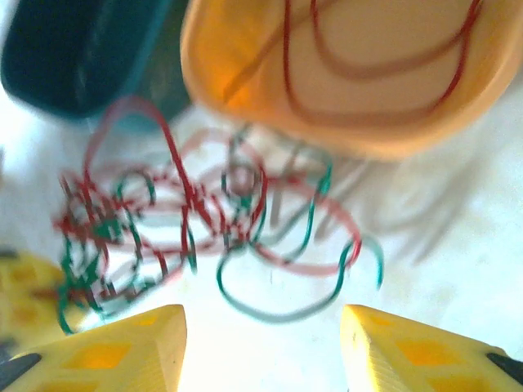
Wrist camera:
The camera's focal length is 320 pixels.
Q1. To retreat from the teal bin at 77,55, should a gripper at the image's centre head left or right in the picture?
A1. right

Q2. If the orange tray at 373,64 were nudged away from the picture's centre line, which way would it travel, left or right?
A2. right

